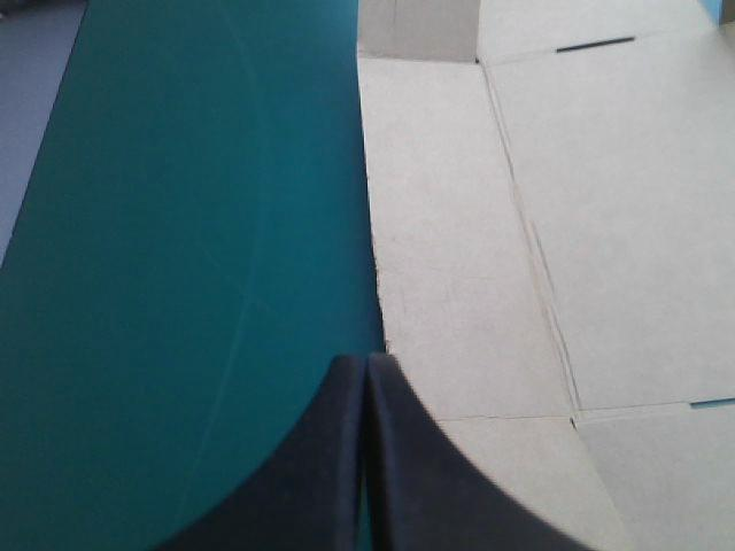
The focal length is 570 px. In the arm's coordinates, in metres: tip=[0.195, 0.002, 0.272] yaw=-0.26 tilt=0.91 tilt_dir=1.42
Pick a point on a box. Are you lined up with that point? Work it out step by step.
Box: at (459, 253)
Where the gripper would land, going straight down: (429, 509)
Gap right in the picture ≈ 0.033 m
Gap up in the picture ≈ 0.149 m
Picture right, in the arm's axes = (cos(yaw), sin(yaw)) = (cos(-0.26), sin(-0.26)) = (0.966, -0.257)
Picture up, in the arm's axes = (-sin(yaw), cos(yaw)) = (0.257, 0.966)
Move = gap right · picture right + gap up · picture up = 0.033 · (0.966, -0.257) + 0.149 · (0.257, 0.966) = (0.070, 0.135) m
Target = tip + move = (0.195, 0.002) + (0.070, 0.135) = (0.265, 0.137) m
Length of the move = √(0.070² + 0.135²) = 0.152 m
Lined up (within 0.02 m)? 0.152 ≥ 0.02, so no
